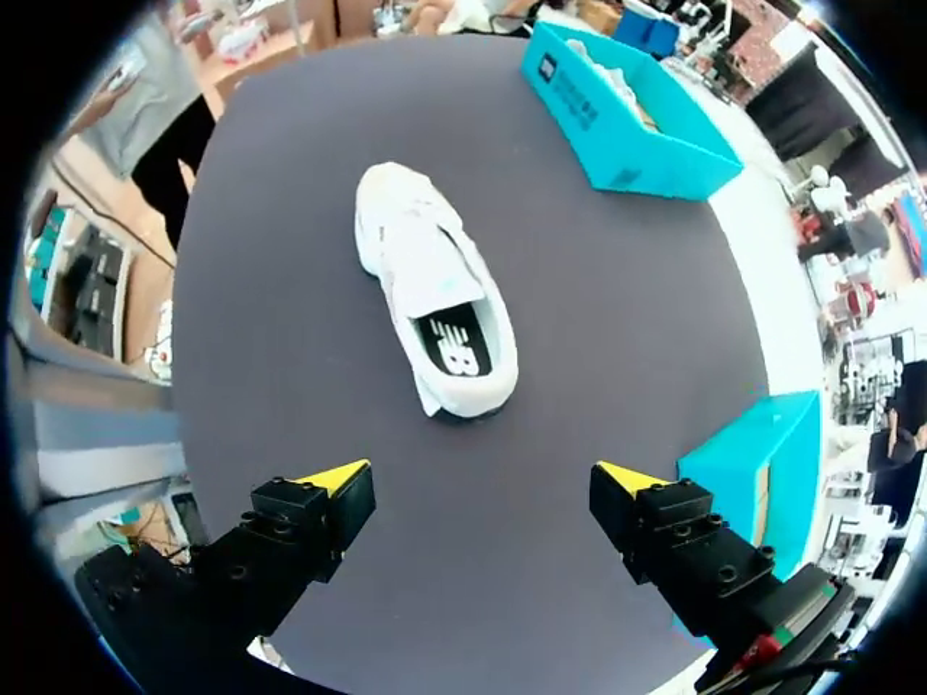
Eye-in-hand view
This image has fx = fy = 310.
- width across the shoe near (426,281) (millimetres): 87
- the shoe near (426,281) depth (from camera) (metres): 0.232
